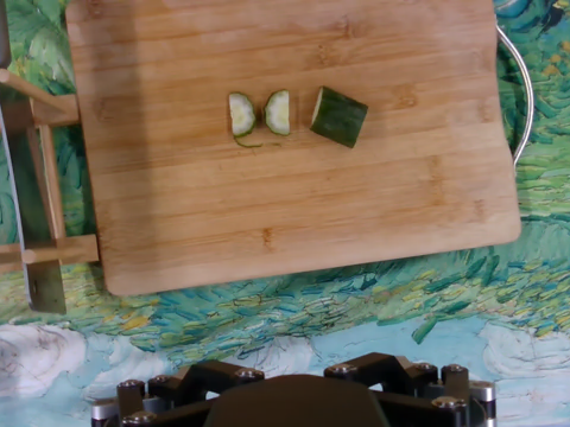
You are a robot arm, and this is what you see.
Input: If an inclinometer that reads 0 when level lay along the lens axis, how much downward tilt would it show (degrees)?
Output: 90°.
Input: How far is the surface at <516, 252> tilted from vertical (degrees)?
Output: 90°.
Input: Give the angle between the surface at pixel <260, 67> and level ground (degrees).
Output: 0°.
